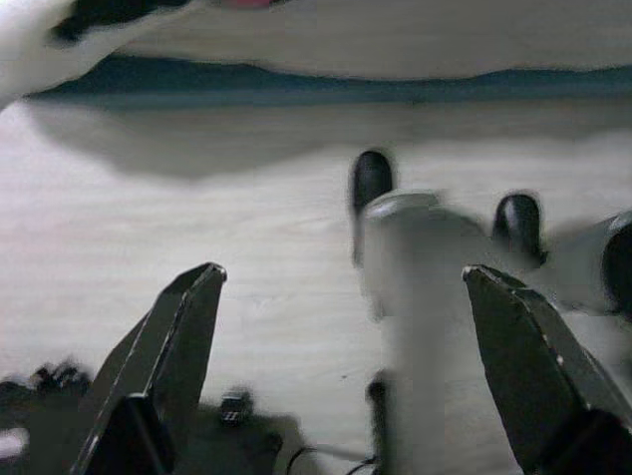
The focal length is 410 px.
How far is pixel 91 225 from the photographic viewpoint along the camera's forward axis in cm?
62.6

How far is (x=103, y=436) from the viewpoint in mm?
61

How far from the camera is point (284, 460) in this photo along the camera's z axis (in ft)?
2.213

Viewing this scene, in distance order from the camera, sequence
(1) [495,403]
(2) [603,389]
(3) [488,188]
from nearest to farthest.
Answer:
(2) [603,389] → (1) [495,403] → (3) [488,188]

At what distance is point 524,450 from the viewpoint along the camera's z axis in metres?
0.081

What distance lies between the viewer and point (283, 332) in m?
0.644

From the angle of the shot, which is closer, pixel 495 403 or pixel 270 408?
pixel 495 403

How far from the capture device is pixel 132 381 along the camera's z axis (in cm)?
6.8

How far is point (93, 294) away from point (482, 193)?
24.67 inches

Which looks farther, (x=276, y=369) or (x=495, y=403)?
(x=276, y=369)

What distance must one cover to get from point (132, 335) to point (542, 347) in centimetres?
7.8

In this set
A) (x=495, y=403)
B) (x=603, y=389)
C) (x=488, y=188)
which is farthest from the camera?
(x=488, y=188)

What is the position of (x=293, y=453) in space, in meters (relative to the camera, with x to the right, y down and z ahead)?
(-0.037, 0.360, 0.673)

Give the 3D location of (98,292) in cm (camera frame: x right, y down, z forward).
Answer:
(-34.5, 8.7, 64.0)

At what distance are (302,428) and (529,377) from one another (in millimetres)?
652

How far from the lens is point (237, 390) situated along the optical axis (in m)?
0.656

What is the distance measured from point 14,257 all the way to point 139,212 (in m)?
0.219

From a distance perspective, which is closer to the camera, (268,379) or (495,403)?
(495,403)

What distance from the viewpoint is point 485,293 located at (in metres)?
0.101

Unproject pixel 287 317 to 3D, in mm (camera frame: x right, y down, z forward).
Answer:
(-45, 126, 640)

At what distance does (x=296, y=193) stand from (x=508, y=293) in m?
0.531

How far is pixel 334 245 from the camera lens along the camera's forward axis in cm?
61.9
